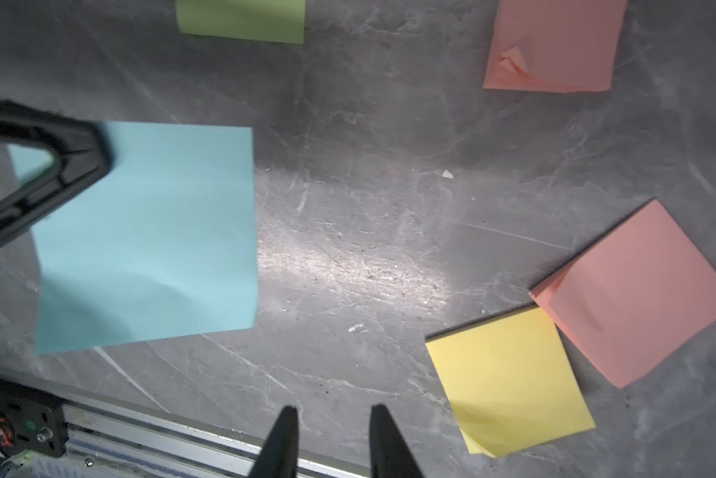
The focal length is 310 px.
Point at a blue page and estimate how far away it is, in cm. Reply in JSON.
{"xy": [146, 251], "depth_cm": 11.5}
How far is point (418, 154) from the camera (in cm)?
17.8
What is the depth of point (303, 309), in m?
0.224
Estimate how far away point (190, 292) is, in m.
0.122
